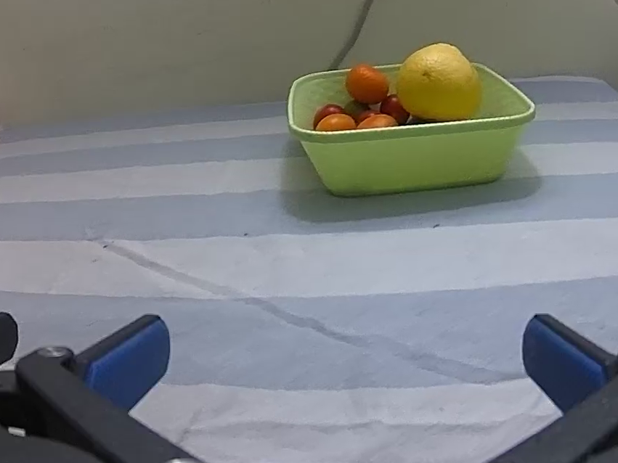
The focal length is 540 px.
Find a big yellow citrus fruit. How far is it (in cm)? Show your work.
Location: (441, 82)
Opposite edges: (396, 82), (481, 82)
Size in pixels = 481 - 396 = 85 px
True size ≈ 6.3 cm
Depth = focal length · true size / size in pixels = 540 · 6.3 / 85 = 40.0 cm
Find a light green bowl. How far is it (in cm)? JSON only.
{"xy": [415, 154], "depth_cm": 35.2}
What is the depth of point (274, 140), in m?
0.491
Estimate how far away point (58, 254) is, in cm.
34.2
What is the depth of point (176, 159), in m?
0.472
